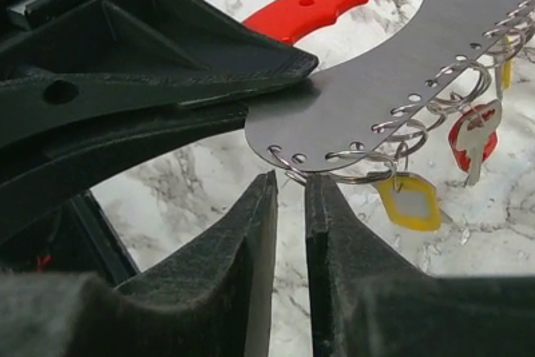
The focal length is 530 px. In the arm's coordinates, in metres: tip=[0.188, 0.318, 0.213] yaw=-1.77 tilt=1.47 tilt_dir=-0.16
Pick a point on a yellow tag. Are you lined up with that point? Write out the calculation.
Yellow tag: at (409, 197)
Going straight down, the gripper lands at: (435, 321)
Gap right in the image ≈ 0.021 m (measured in the arm's xy plane; from this camera angle, the point appears left of the landing spot)
Gap up in the image ≈ 0.019 m
Image right, in the arm's axes = (cos(yaw), sin(yaw)) = (cos(-1.77), sin(-1.77)) = (-0.198, -0.980)
Image up, in the arm's axes = (-sin(yaw), cos(yaw)) = (0.980, -0.198)
Move = gap right × image right + gap up × image up = 0.021 × (-0.198, -0.980) + 0.019 × (0.980, -0.198) = (0.014, -0.024) m
Goal = tip + move = (0.188, 0.318) + (0.014, -0.024) = (0.202, 0.294) m
Length of the move = √(0.014² + (-0.024)²) = 0.028 m
Lined up (within 0.02 m)? 0.028 ≥ 0.02, so no
